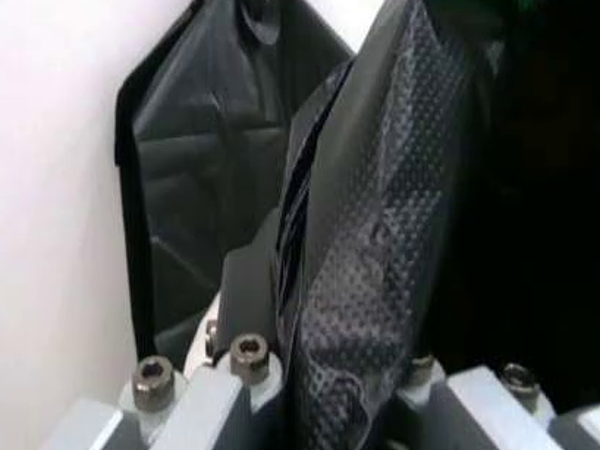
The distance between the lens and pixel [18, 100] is 35 cm.
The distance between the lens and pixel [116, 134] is 38 cm.
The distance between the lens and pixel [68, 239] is 38 cm.
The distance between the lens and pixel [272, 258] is 12 cm.
